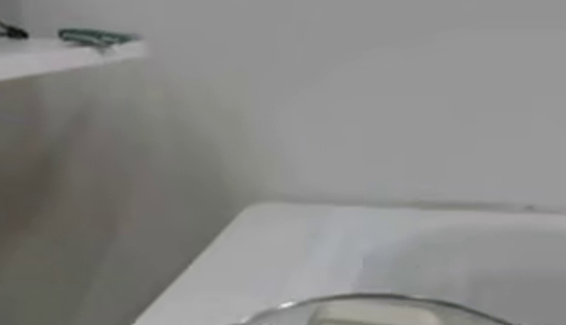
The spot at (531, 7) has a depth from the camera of 64.1cm.
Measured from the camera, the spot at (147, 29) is 77.9cm away.
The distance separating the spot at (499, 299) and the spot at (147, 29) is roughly 54.2cm.
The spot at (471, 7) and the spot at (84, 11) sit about 48.5cm from each other.
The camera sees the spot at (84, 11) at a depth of 79.6cm.
